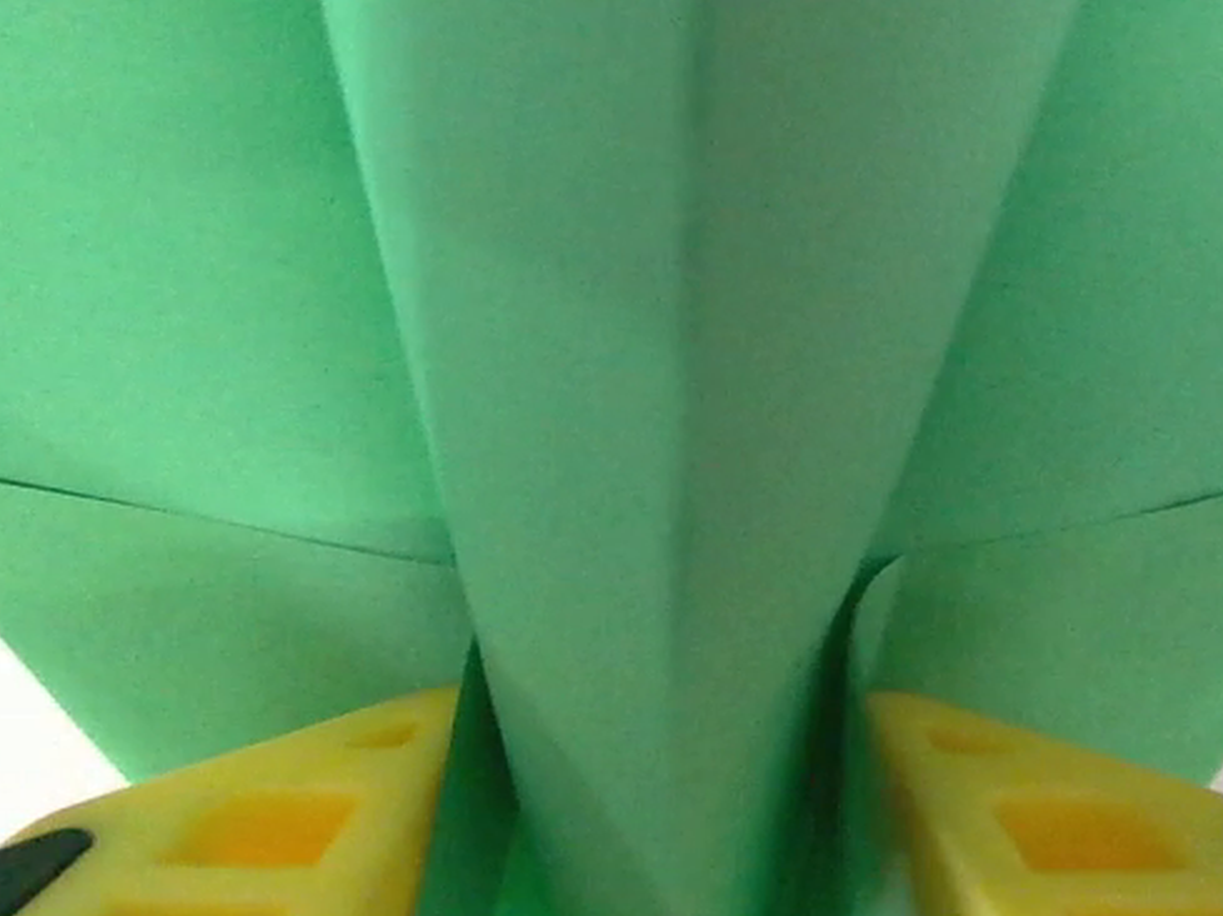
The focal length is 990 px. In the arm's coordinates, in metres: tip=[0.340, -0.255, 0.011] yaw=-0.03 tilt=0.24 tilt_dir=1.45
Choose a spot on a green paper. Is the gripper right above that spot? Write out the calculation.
Green paper: at (188, 636)
Spot straight below the gripper: (672, 735)
Error right in the image ≈ -0.043 m
Error up in the image ≈ 0.013 m
Image right, in the arm's axes = (cos(yaw), sin(yaw)) = (cos(-0.03), sin(-0.03)) = (1.000, -0.030)
Image up, in the arm's axes = (-sin(yaw), cos(yaw)) = (0.030, 1.000)
Move = error right * image right + error up * image up = -0.043 * (1.000, -0.030) + 0.013 * (0.030, 1.000) = (-0.043, 0.014) m
Goal = tip + move = (0.340, -0.255) + (-0.043, 0.014) = (0.297, -0.241) m
Length of the move = sqrt((-0.043)^2 + 0.014^2) = 0.045 m
Lined up (within 0.02 m)? 0.045 >= 0.02, so no
